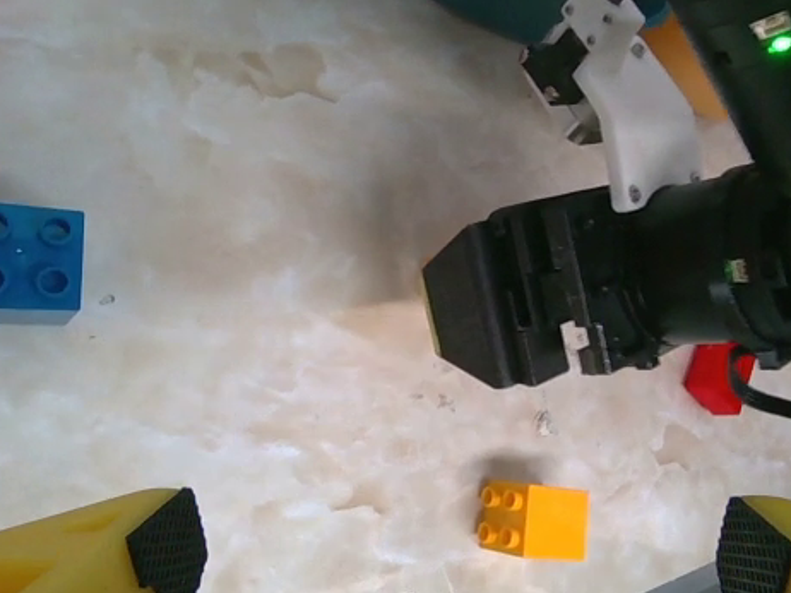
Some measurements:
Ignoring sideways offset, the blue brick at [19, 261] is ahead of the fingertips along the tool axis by 10.9 cm.
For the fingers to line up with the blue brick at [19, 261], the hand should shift 13.0 cm left.
